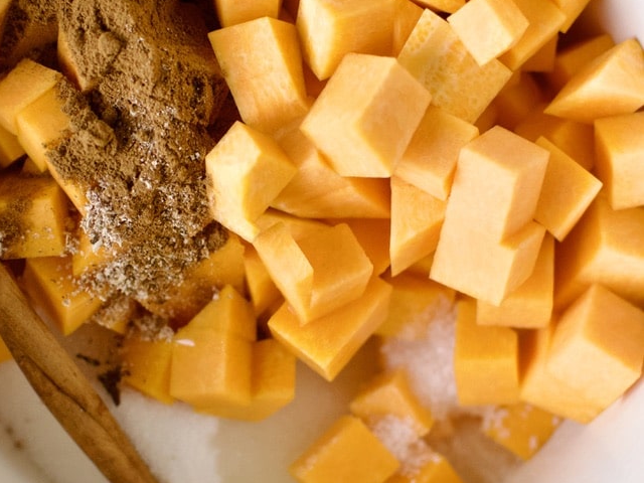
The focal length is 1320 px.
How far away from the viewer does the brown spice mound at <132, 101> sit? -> roughly 11.8 inches
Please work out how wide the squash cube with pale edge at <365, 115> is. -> roughly 1.1 inches
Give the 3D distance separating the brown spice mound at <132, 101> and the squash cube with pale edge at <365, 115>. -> roughly 2.1 inches
